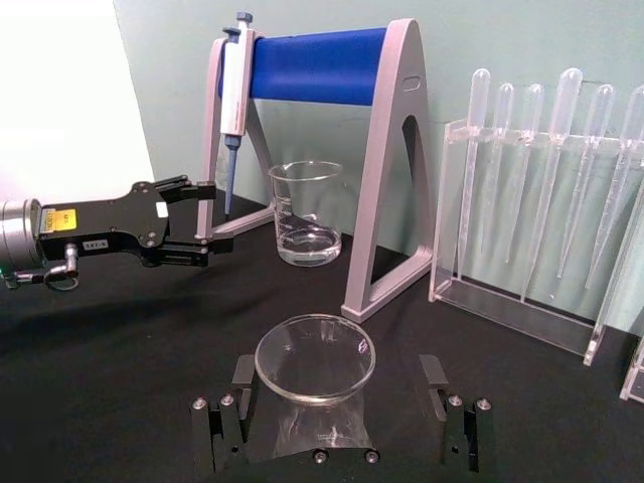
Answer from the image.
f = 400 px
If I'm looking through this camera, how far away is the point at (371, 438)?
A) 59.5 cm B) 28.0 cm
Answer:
B) 28.0 cm
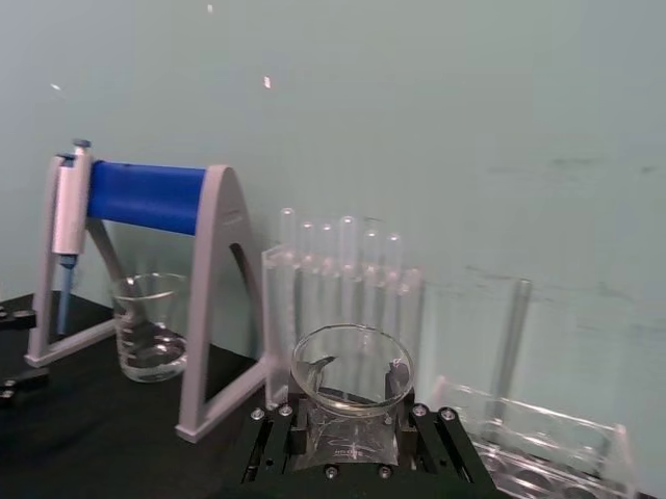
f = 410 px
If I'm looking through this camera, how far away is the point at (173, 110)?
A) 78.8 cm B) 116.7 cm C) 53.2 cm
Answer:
C) 53.2 cm
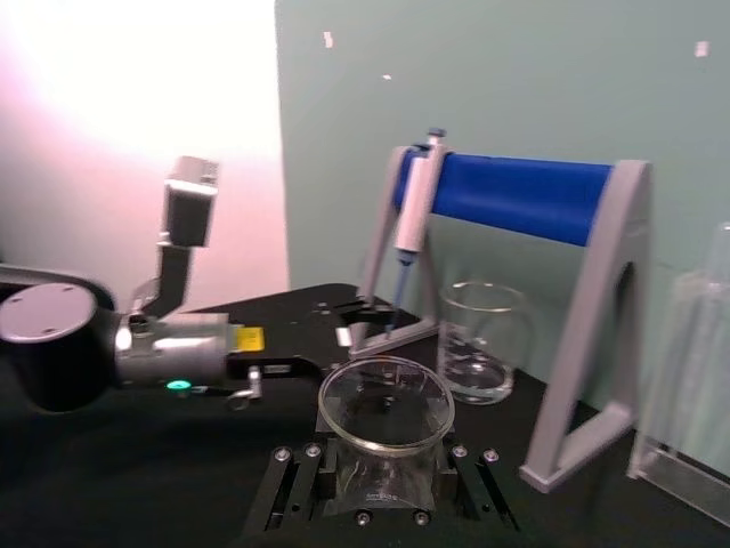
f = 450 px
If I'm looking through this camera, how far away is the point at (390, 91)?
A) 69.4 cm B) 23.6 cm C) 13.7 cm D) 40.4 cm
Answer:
A) 69.4 cm
